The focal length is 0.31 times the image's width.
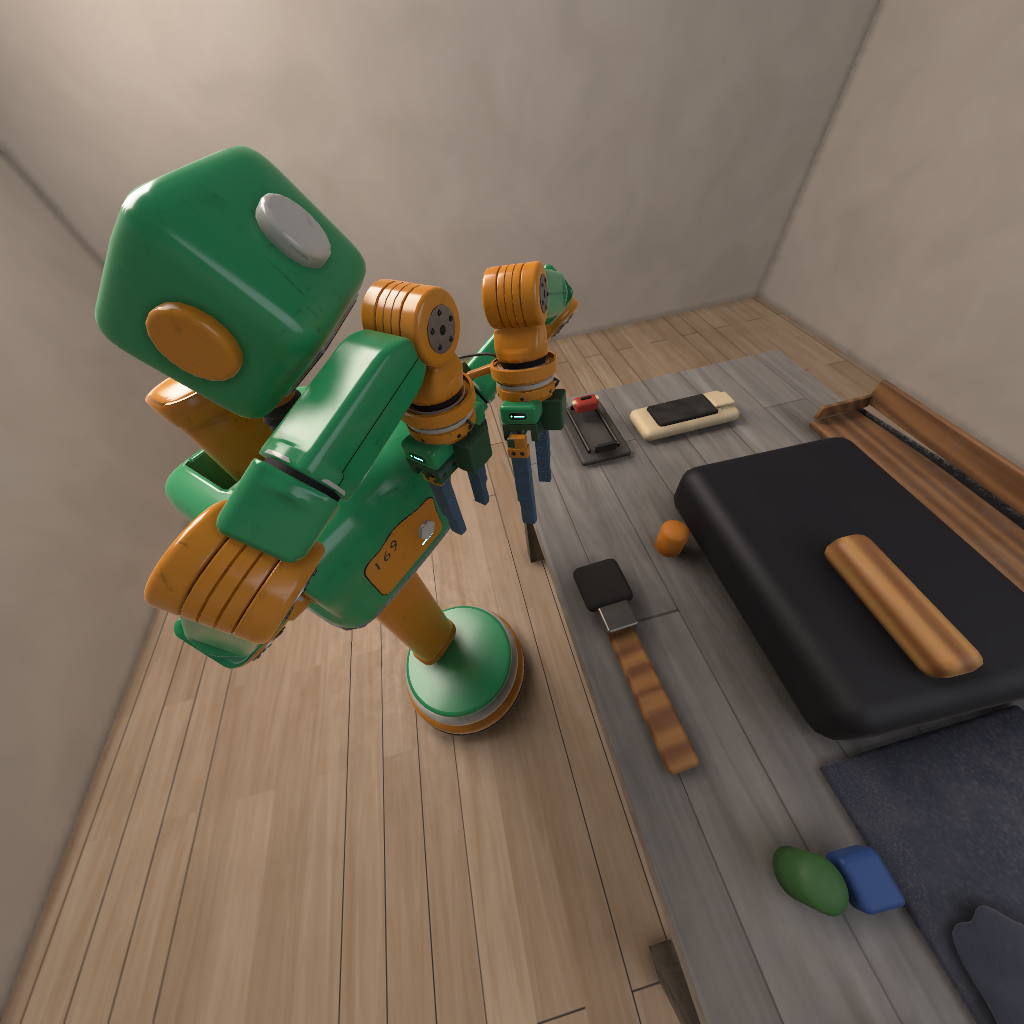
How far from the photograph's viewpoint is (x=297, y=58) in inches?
57.76

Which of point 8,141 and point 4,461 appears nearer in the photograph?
point 4,461

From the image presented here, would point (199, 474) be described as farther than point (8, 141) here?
No

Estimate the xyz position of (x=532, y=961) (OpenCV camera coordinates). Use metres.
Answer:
(0.052, 1.147, 0.924)

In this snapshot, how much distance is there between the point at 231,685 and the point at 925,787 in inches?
75.27

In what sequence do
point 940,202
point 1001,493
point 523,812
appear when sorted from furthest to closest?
point 940,202 → point 523,812 → point 1001,493

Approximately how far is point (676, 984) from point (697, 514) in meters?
0.97

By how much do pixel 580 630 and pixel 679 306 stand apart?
9.501ft

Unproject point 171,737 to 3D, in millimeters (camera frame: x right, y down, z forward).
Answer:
(-1240, 821, 1319)

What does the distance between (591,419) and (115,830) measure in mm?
1977

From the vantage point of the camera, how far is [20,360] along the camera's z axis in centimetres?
135.9

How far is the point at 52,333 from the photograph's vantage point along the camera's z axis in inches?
58.82

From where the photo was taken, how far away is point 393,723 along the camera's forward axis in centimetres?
127.6

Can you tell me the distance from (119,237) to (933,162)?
3007 millimetres

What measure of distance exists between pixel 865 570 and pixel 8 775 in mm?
2180

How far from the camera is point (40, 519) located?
1.30 metres

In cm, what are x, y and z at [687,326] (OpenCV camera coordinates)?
(126.3, -133.5, 260.8)

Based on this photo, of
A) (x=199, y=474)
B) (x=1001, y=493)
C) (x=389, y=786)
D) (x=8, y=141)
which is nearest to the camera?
(x=199, y=474)

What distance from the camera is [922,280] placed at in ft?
5.96

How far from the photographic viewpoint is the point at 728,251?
8.075ft

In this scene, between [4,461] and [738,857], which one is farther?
[4,461]

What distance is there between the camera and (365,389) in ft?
0.72

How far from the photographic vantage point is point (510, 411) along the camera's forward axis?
1.221ft
